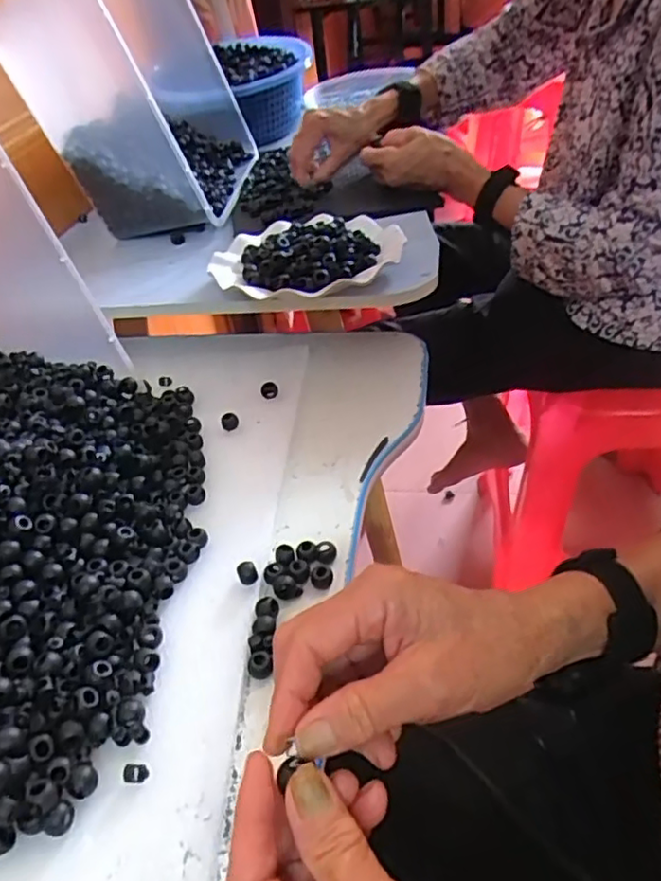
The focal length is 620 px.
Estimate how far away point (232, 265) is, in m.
0.592
